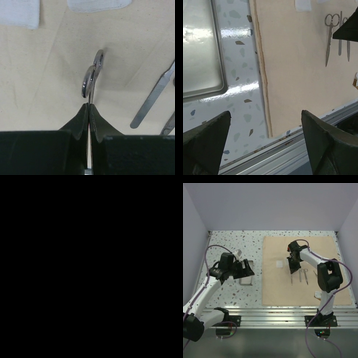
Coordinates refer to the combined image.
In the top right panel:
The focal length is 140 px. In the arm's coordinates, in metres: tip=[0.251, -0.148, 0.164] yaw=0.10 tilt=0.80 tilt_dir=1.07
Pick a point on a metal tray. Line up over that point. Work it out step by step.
Metal tray: pixel (191, 54)
Where the gripper would land: (228, 86)
Error right in the picture ≈ -0.058 m
Error up in the picture ≈ 0.061 m
Picture right, in the arm's axes = (cos(yaw), sin(yaw)) = (cos(0.10), sin(0.10)) = (0.995, 0.100)
Picture up, in the arm's axes = (-sin(yaw), cos(yaw)) = (-0.100, 0.995)
Move = error right × picture right + error up × picture up = -0.058 × (0.995, 0.100) + 0.061 × (-0.100, 0.995) = (-0.064, 0.055) m
Target = tip + move = (0.251, -0.148) + (-0.064, 0.055) = (0.187, -0.093) m
Distance to move = √((-0.064)² + 0.055²) = 0.084 m
Already lined up (within 0.02 m)? 0.084 ≥ 0.02, so no
